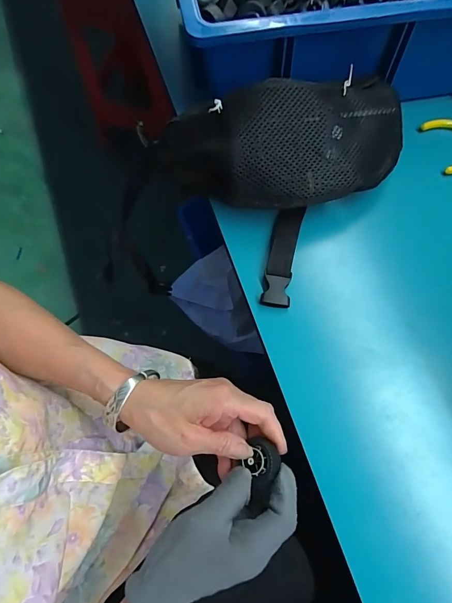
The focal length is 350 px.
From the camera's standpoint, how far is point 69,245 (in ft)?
4.402

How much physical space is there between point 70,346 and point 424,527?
1.105 ft

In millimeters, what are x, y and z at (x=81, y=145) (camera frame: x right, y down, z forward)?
(-465, -491, 1299)

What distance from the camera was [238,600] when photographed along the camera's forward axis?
1.008ft

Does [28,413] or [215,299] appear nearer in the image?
[28,413]

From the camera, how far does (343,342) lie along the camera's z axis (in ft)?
1.125

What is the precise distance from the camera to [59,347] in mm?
291

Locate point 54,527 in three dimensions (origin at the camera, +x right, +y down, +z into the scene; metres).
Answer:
(-0.124, 0.169, 0.245)

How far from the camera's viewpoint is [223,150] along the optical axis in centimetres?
35.5

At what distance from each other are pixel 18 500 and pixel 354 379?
0.935ft

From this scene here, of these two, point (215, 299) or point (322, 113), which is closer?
point (322, 113)

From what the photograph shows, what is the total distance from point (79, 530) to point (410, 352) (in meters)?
0.341

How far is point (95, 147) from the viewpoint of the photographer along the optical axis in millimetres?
1287

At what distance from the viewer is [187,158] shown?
15.34 inches

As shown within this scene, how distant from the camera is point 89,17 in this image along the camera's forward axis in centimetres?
112.5

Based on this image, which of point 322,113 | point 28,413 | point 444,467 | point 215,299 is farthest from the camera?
point 215,299

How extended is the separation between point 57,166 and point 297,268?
121.4cm

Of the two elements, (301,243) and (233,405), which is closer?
(233,405)

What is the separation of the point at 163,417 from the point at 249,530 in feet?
0.345

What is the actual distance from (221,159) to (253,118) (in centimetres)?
4.7

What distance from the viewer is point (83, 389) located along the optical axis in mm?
282

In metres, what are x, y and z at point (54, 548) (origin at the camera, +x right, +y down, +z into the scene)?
(-0.120, 0.179, 0.237)

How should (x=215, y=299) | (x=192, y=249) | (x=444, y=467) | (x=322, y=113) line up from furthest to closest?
1. (x=192, y=249)
2. (x=215, y=299)
3. (x=322, y=113)
4. (x=444, y=467)
